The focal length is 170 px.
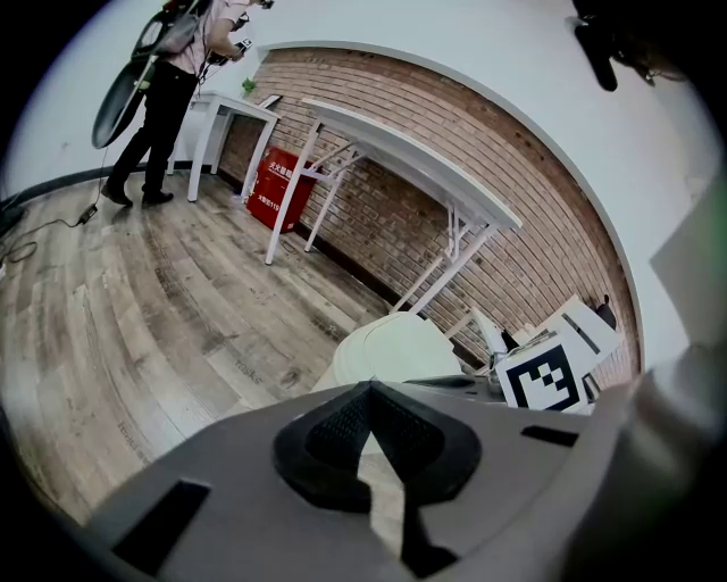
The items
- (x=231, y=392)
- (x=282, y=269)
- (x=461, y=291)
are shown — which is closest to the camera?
(x=231, y=392)

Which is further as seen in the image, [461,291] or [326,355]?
[461,291]

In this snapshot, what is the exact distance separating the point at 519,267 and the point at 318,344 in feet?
3.975

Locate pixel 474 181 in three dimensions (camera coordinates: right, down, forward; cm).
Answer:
(27.5, -28.8, 34.9)

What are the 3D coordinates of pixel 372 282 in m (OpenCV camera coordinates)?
(0.040, -0.081, 1.208)

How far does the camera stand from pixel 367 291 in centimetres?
118.8

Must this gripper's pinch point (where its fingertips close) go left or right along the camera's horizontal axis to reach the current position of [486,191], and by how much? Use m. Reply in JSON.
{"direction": "right", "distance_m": 0.301}

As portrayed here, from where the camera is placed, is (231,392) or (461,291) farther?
(461,291)

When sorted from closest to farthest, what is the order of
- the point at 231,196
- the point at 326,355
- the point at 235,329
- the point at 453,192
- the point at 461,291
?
1. the point at 453,192
2. the point at 235,329
3. the point at 326,355
4. the point at 461,291
5. the point at 231,196

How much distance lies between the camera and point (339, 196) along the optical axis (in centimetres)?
104.7

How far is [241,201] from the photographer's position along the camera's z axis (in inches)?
45.35

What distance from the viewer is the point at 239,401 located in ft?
1.220

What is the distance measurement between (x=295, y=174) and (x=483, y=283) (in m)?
1.177

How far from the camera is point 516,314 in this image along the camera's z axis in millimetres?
947

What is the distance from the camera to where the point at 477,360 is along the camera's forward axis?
3.858 ft

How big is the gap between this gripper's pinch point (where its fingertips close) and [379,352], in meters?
0.155

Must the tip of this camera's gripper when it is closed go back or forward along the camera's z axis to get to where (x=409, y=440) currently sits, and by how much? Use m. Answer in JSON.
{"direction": "back", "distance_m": 0.041}

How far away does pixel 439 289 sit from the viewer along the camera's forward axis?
23.81 inches

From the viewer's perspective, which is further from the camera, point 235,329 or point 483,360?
point 483,360

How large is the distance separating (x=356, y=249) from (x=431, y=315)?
0.701 metres

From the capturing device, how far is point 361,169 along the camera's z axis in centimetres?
93.7

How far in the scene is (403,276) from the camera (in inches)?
44.48

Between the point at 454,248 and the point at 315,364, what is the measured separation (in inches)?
27.25

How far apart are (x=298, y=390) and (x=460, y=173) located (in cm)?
79.2

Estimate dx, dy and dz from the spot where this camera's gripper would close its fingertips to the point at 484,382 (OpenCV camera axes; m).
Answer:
(0.127, 0.048, 0.050)

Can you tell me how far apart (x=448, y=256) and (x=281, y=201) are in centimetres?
105.7

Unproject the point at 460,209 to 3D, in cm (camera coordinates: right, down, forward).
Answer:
(38.7, -34.6, 61.1)
